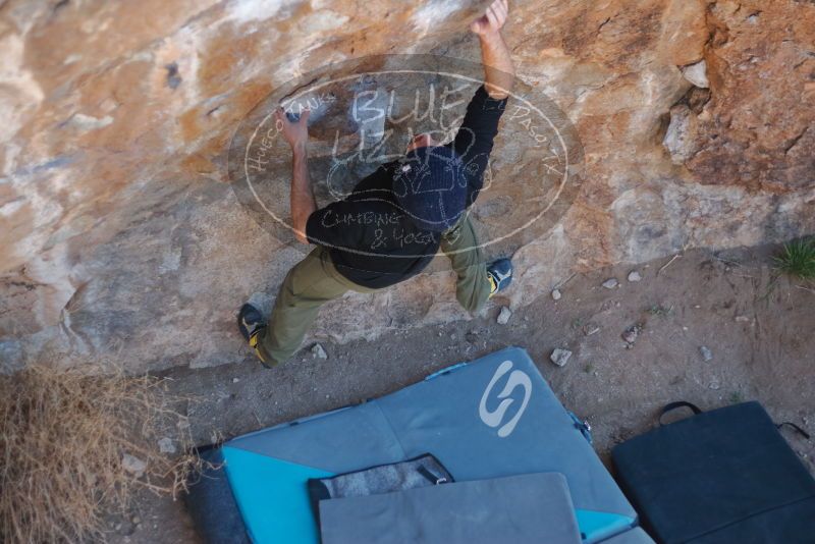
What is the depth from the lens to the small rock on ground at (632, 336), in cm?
337.1
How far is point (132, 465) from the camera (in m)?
2.695
